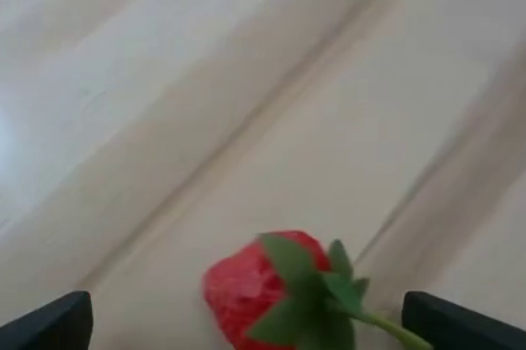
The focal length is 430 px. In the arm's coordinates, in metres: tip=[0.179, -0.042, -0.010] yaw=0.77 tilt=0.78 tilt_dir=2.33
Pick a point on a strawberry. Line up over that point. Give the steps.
Strawberry: pixel (283, 292)
Spot straight below the gripper: (249, 310)
Error right in the picture: about 0.006 m
Error up in the picture: about -0.001 m
Picture right, in the arm's axes = (cos(yaw), sin(yaw)) = (cos(0.77), sin(0.77)) = (0.718, 0.696)
Picture up, in the arm's axes = (-sin(yaw), cos(yaw)) = (-0.696, 0.718)
Move = error right * picture right + error up * picture up = 0.006 * (0.718, 0.696) + (-0.001) * (-0.696, 0.718) = (0.005, 0.003) m
New position = tip + move = (0.179, -0.042) + (0.005, 0.003) = (0.184, -0.039) m
Distance to move = sqrt(0.005^2 + 0.003^2) = 0.006 m
Lined up already (within 0.02 m)? 0.006 < 0.02, so yes
